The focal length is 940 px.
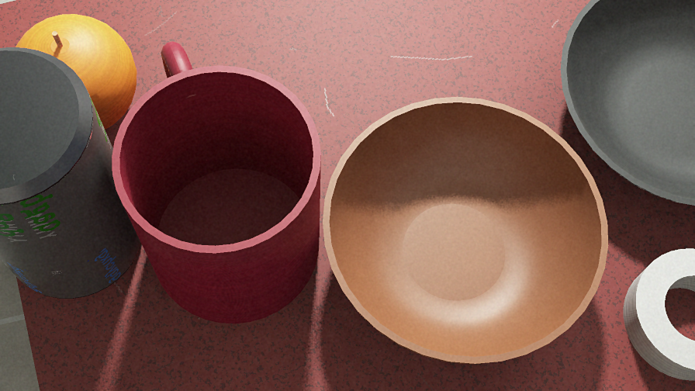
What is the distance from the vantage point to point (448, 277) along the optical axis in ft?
1.48

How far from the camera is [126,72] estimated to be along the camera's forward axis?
450 millimetres

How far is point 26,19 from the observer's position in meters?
0.50

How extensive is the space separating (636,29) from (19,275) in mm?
338

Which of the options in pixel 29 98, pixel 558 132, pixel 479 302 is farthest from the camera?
pixel 558 132

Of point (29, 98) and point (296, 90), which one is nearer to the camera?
point (29, 98)

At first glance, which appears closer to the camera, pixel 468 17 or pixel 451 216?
pixel 451 216

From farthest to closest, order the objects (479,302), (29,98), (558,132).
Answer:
(558,132) → (479,302) → (29,98)

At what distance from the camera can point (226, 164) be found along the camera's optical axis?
464mm

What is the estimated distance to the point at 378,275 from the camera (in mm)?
445

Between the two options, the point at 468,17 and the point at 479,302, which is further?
the point at 468,17

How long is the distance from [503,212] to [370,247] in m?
0.07

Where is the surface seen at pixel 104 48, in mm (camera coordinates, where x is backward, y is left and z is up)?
(-441, 115, 69)

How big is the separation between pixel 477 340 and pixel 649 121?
6.16 inches

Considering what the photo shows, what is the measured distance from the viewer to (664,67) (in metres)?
0.50

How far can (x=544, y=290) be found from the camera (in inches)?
17.30

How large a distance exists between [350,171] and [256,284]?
0.08m

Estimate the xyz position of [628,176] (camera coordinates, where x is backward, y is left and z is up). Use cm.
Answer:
(-44.6, -13.4, 0.9)

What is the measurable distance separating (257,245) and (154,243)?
0.136ft

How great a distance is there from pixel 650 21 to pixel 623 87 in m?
0.04

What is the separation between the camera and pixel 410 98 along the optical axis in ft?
1.62

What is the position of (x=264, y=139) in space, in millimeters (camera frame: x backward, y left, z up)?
(-432, 38, 26)

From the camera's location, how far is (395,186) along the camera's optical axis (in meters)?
0.46
